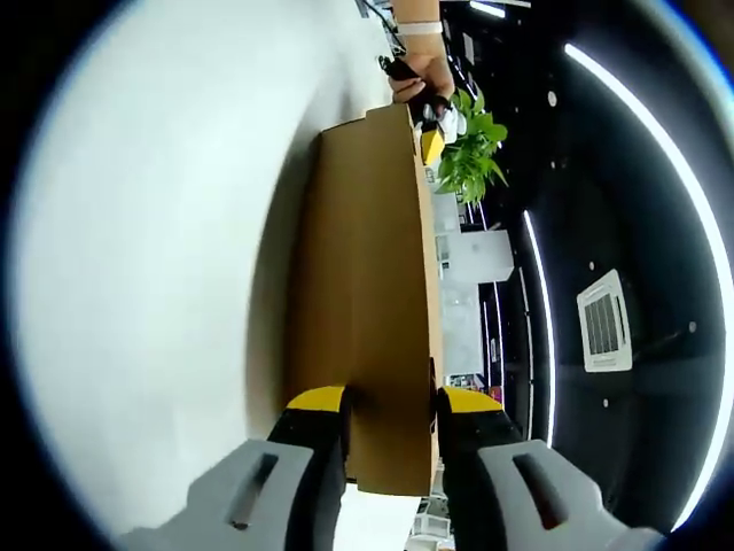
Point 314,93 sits 202 millimeters from the camera.
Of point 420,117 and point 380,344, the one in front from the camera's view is point 380,344.
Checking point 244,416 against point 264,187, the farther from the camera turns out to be point 264,187.
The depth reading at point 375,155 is 167 millimeters.
